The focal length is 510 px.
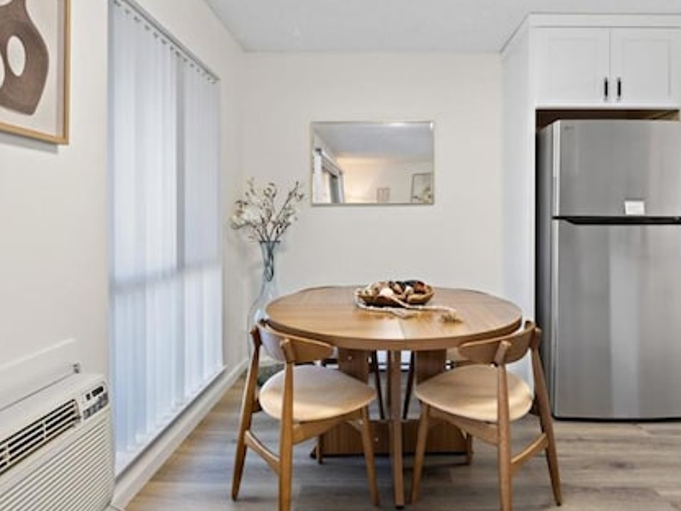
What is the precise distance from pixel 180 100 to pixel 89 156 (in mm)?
1052

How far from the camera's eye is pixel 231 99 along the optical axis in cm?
369

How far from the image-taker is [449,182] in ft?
12.8

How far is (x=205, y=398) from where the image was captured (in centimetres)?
316

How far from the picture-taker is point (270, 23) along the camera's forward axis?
334 centimetres

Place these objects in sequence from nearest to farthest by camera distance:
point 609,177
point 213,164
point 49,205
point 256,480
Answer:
point 49,205 < point 256,480 < point 609,177 < point 213,164

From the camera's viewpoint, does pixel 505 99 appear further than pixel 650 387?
Yes

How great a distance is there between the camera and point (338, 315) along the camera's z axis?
220cm

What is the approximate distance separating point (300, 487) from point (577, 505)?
1.16m

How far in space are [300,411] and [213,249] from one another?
5.68 ft

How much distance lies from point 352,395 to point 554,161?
186cm

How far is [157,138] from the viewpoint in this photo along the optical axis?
2534 millimetres

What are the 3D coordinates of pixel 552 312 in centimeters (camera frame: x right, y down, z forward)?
(127, 33, 299)

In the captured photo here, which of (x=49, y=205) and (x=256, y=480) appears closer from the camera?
(x=49, y=205)

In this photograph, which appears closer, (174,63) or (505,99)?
(174,63)

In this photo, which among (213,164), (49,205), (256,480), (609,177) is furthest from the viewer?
(213,164)

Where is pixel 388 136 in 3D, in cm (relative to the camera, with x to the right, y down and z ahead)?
(38, -92, 390)

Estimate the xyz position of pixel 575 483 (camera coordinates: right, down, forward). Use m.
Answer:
(1.04, 1.01, 2.23)

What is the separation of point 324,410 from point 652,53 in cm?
290

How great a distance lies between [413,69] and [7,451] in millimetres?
3451

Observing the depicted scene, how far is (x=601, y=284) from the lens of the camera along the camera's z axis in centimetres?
288

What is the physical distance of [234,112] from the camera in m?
3.78

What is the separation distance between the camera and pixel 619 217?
283 cm
